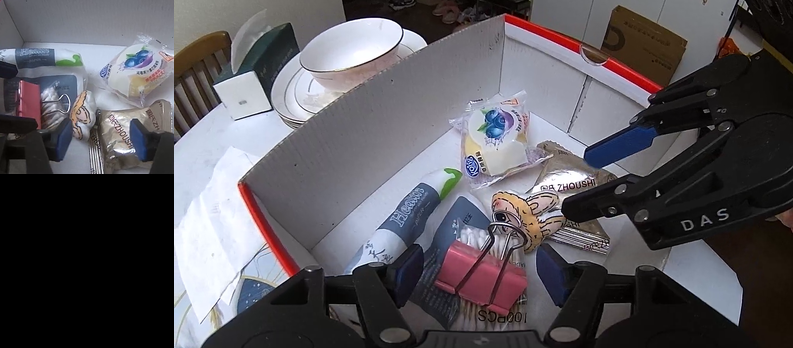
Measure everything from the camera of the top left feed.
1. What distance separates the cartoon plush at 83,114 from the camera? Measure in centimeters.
19.0 centimeters
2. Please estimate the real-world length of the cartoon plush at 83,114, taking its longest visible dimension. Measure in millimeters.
51 millimeters
